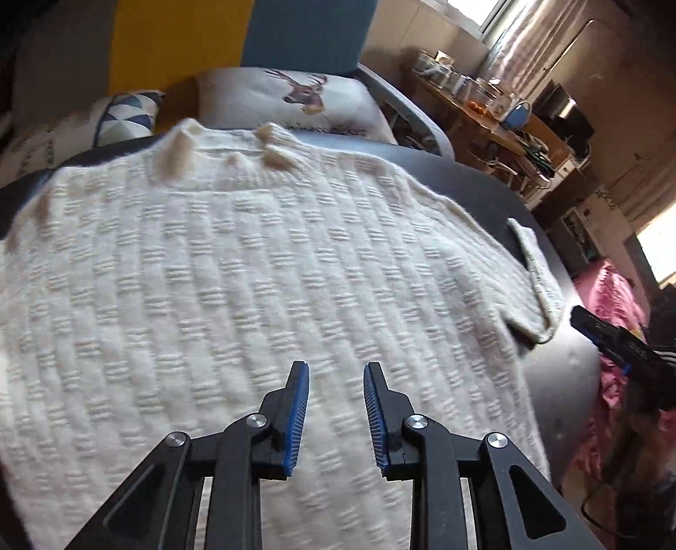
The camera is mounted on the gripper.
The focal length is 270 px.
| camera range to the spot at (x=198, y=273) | 152 mm. |
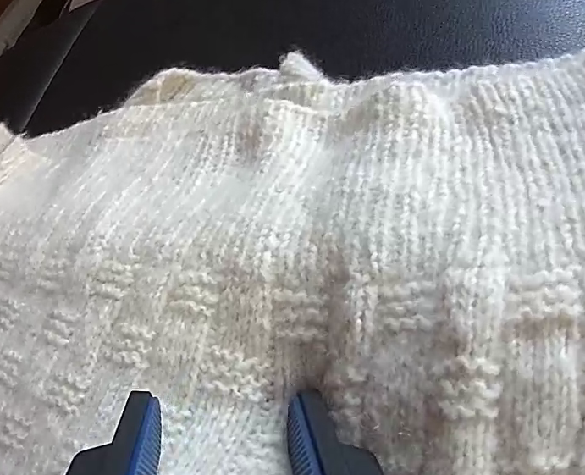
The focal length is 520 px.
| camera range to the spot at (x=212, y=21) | 366 mm. |
